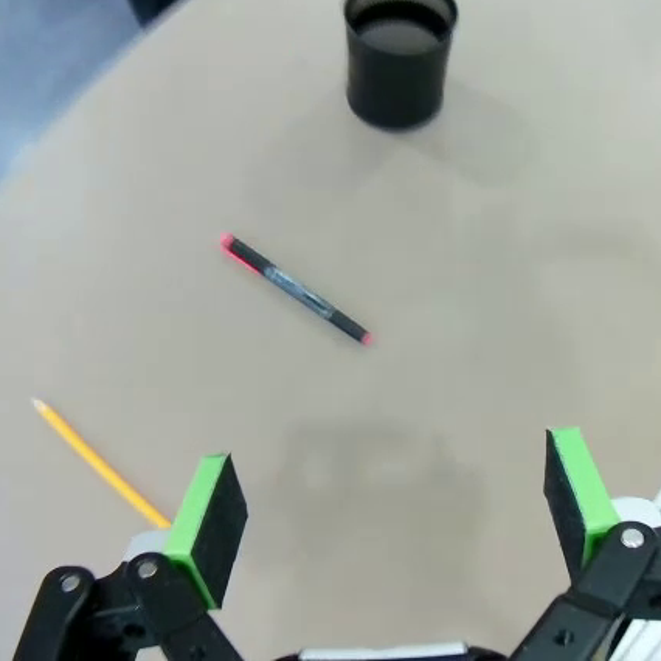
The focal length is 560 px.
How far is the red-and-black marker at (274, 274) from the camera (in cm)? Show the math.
Actual span ~ 13.7 cm
Endpoints: (220, 238), (369, 338)
Span in the image = sqrt((369 - 220)**2 + (338 - 238)**2) = 179 px
Distance from the camera = focal length * actual span / span in the image = 560 * 13.7 / 179 = 42.9 cm
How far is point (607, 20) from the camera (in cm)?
49.6
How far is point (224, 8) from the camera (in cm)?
48.4
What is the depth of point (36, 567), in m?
0.351
